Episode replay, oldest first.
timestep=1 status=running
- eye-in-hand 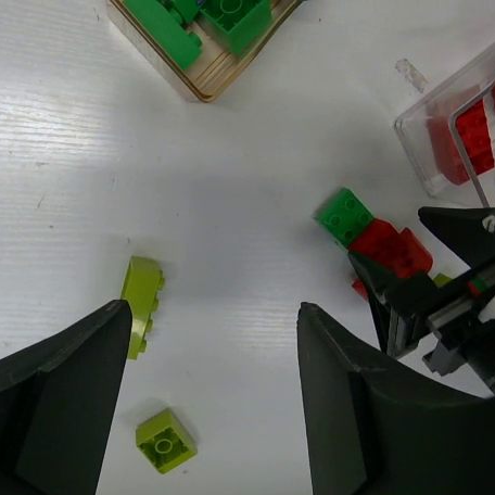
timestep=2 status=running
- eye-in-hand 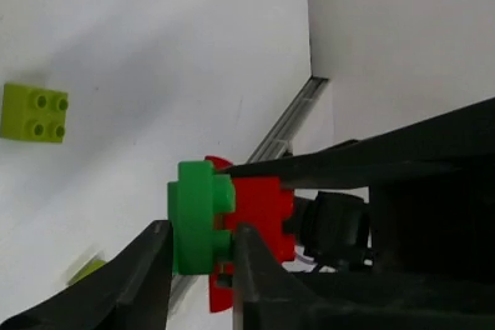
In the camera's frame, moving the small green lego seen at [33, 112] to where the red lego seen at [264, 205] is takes 119 millimeters to the right, 47 millimeters down and 112 millimeters back.
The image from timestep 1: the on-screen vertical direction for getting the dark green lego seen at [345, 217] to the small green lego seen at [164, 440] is down
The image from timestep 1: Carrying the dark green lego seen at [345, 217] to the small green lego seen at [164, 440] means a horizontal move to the left in the frame.
